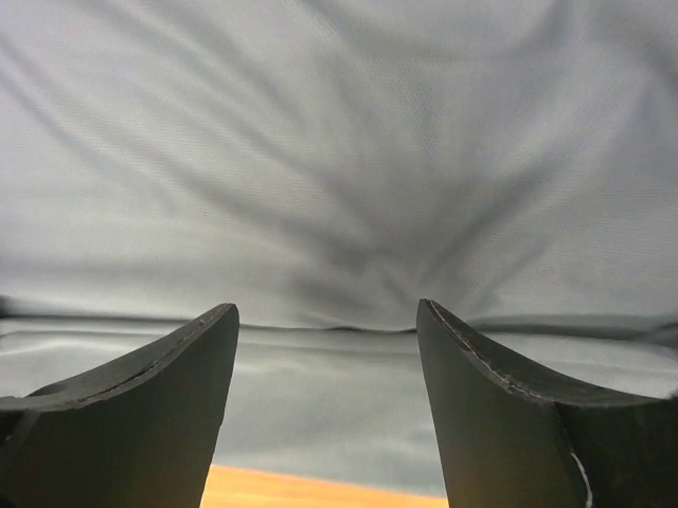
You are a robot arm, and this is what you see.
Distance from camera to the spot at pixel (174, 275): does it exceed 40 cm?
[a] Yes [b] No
b
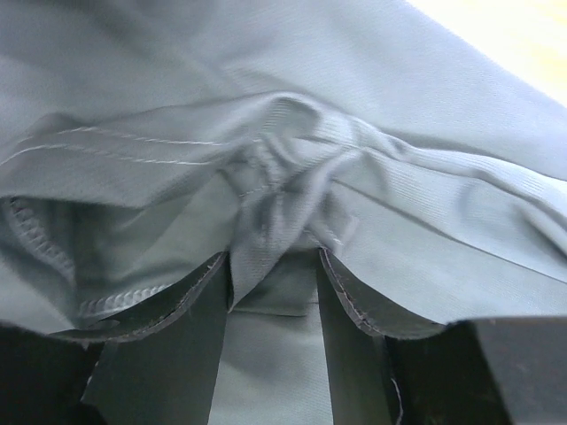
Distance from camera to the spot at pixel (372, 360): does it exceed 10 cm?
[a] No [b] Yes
a
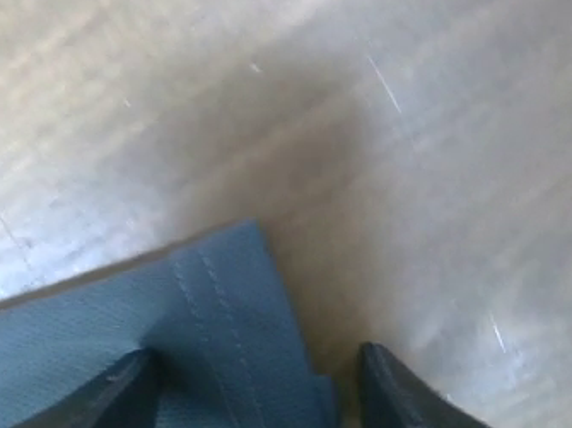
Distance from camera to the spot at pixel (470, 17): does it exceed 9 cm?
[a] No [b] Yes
b
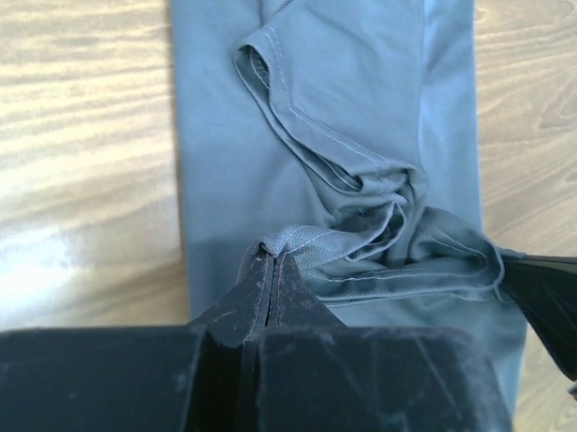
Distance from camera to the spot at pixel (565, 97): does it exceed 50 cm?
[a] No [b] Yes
a
